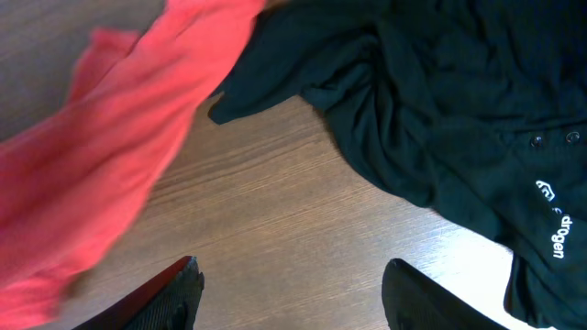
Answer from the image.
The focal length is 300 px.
estimated depth of the spot at <348, 124>	34 cm
the spot at <319, 70> range from camera	34 cm
distance camera to the spot at <250, 114>	37 cm
the spot at <319, 187> depth estimate	36 cm
depth of the spot at <215, 47>	35 cm
